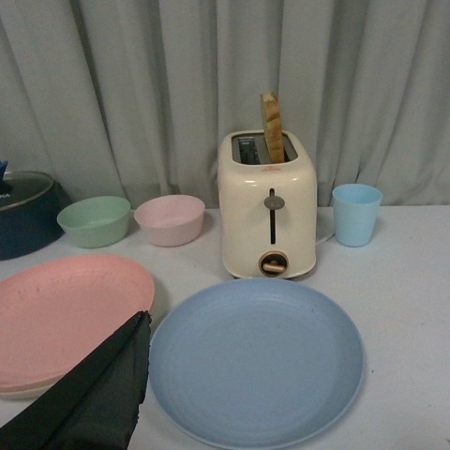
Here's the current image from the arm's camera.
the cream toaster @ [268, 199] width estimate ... 12.6 centimetres
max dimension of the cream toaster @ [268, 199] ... 19.3 centimetres
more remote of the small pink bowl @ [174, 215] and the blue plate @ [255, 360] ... the small pink bowl
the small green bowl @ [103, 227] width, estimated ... 10.4 centimetres
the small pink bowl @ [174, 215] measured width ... 11.3 centimetres
